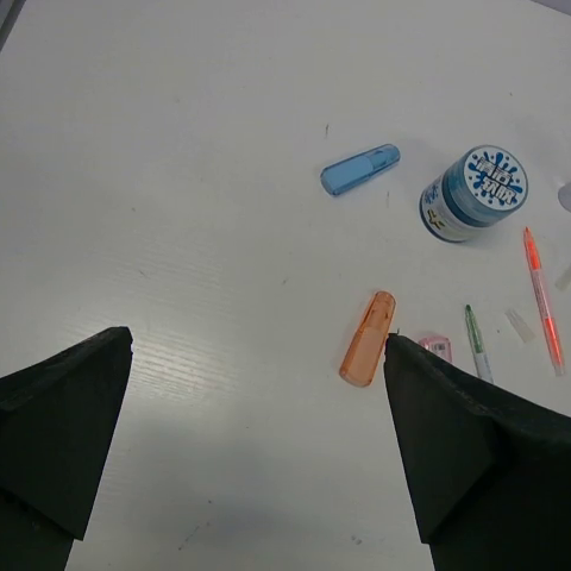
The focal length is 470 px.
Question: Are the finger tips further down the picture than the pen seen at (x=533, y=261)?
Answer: Yes.

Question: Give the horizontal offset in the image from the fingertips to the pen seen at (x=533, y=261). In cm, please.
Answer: From here, 25.8 centimetres right.

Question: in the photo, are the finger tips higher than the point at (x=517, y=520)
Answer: Yes.

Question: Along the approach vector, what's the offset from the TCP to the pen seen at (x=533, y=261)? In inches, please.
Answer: 9.1 inches.

